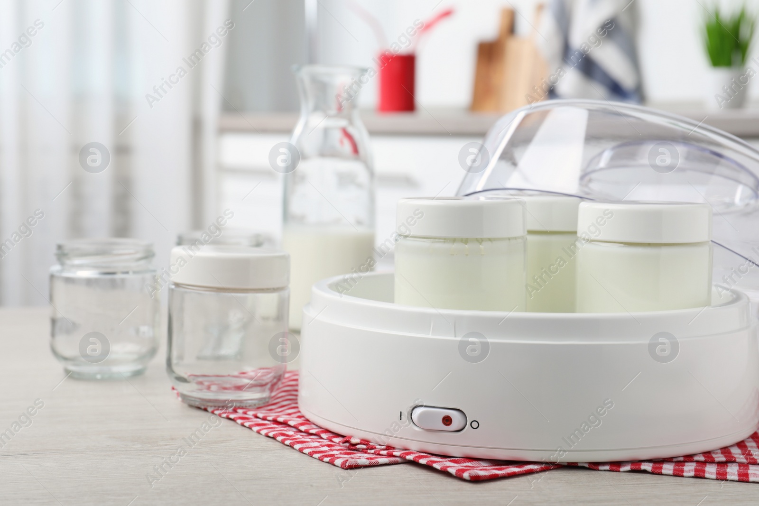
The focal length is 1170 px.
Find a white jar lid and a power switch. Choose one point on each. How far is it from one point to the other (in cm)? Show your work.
White jar lid: pixel (645, 221), depth: about 59.2 cm
Power switch: pixel (439, 418), depth: about 57.9 cm
Difference in the image plane: about 14.3 cm
Depth difference = 59.2 - 57.9 = 1.3 cm
Straight-line distance = sqrt(difference in the image plane^2 + depth difference^2) = sqrt(14.3^2 + 1.3^2) = 14.4 cm
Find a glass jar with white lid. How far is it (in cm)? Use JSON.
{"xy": [228, 324], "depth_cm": 66.6}
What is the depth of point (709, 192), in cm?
70.4
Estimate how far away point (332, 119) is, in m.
0.860
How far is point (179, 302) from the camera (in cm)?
66.3
